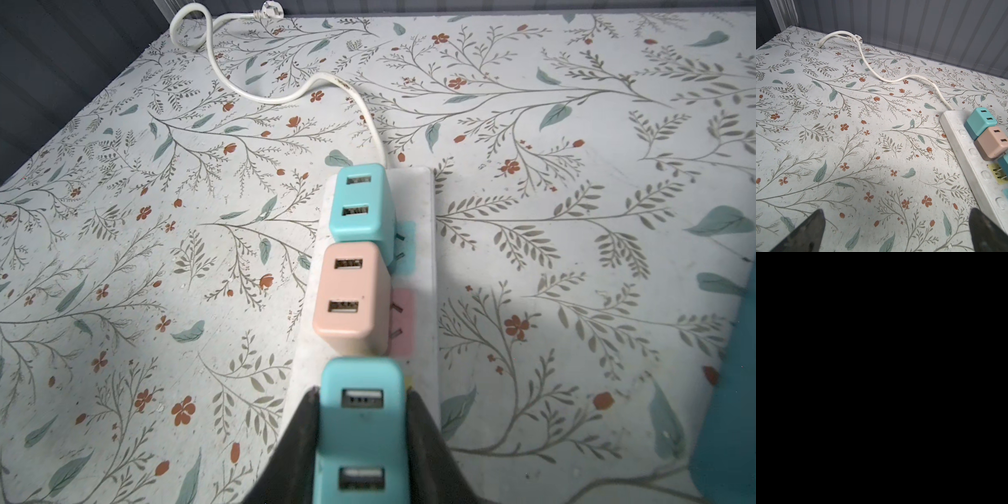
1. What left-right shift would put the TCP in line with the power strip seen at <963, 137>? Write numbers in words.
right by thirteen centimetres
2. Forward gap along the tool axis between gripper tips and the power strip seen at <963, 137>? Write numbers in words.
nineteen centimetres
